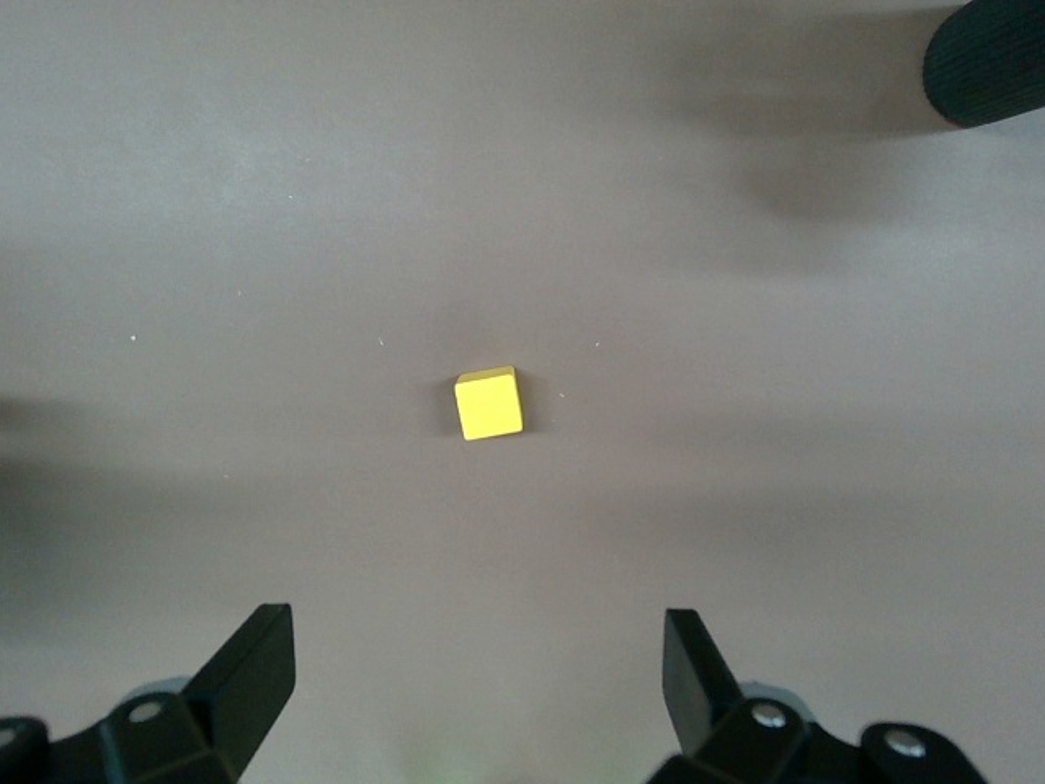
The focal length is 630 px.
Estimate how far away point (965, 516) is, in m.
0.600
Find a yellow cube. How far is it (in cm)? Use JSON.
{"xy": [487, 392], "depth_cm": 52.4}
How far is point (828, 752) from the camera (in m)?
0.102
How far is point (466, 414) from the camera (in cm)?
52.7
